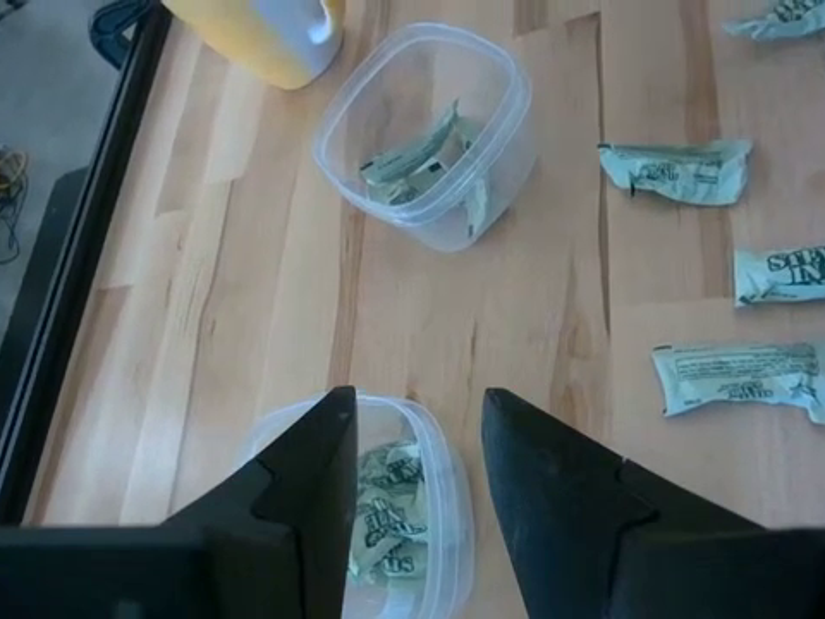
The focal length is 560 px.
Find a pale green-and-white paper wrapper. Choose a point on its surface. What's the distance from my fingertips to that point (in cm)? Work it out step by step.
Where the fingertips would meet: at (422, 412), depth: about 11.0 cm
Pale green-and-white paper wrapper: at (696, 174), depth: about 21.1 cm
Ahead = object depth - fingertip depth = 21.1 - 11.0 = 10.1 cm
Right of the fingertips: about 11.4 cm
Down from the fingertips: about -7.3 cm
Straight-line distance = sqrt(ahead^2 + right^2 + down^2) = sqrt(10.1^2 + 11.4^2 + (-7.3)^2) = 16.9 cm
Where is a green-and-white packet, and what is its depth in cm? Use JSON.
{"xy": [806, 377], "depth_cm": 17.3}
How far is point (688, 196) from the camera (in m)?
0.21
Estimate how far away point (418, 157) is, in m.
0.26
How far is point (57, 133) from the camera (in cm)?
258.6
